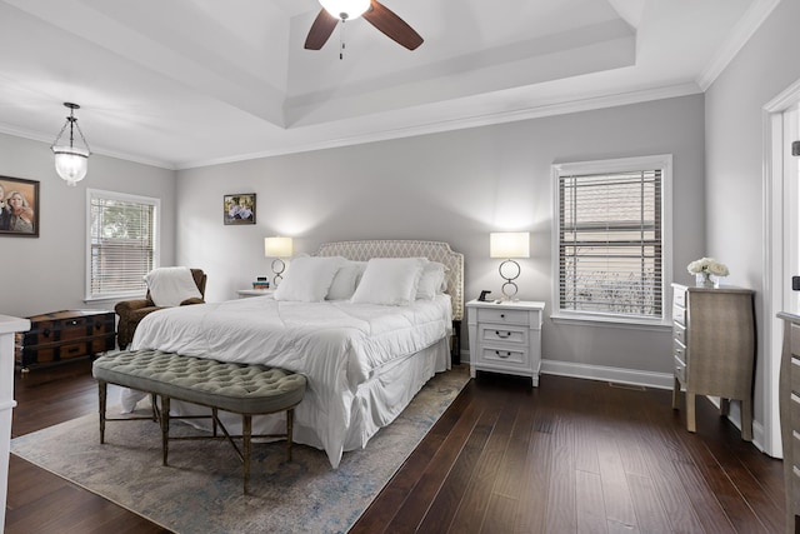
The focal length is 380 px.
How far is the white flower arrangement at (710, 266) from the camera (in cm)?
263.1
